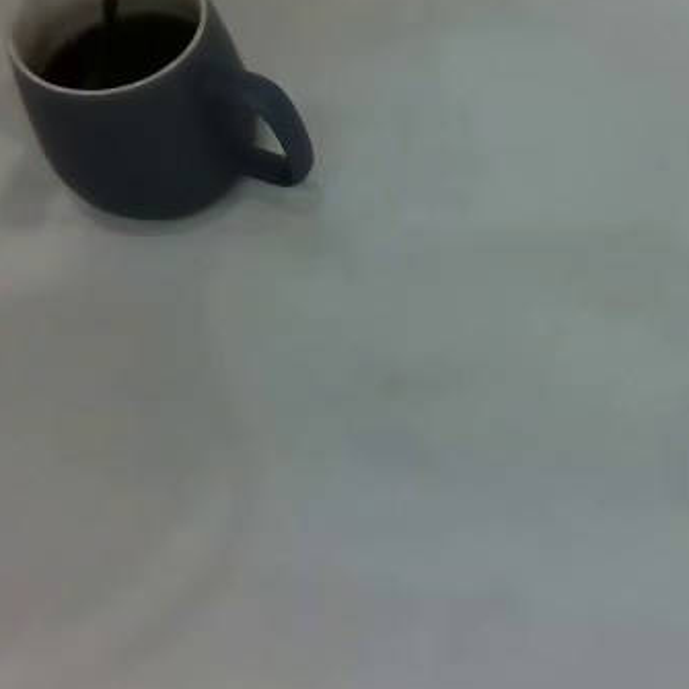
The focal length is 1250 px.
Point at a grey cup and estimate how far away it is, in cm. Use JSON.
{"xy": [147, 151], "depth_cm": 53.9}
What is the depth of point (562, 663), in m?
0.481
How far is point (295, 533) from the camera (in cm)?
50.6
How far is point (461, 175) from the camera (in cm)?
60.0
